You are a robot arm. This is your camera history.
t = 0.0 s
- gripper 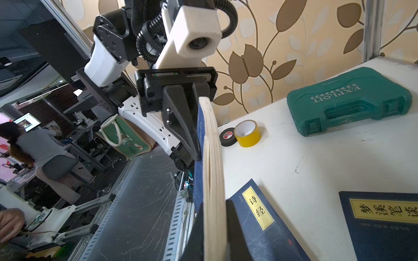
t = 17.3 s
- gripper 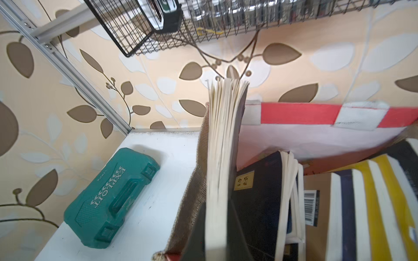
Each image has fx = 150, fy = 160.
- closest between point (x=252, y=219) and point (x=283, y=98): point (x=252, y=219)
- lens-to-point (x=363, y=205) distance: 0.154 m
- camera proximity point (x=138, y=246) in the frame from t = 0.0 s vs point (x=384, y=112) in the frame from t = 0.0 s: point (x=384, y=112) in the frame from t = 0.0 s
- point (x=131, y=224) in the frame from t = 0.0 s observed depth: 0.533 m
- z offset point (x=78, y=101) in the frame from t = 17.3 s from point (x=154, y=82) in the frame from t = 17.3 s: 0.088 m
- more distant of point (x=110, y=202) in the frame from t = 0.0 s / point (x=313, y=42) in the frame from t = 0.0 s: point (x=110, y=202) in the frame from t = 0.0 s
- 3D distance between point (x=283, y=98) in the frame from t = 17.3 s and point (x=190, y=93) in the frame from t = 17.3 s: 0.292 m
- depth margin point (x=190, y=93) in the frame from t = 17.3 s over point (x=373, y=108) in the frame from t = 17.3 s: 0.347 m
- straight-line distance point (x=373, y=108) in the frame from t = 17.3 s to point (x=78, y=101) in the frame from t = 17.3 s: 0.854 m
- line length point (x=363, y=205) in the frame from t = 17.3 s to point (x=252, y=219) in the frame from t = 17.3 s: 0.128 m
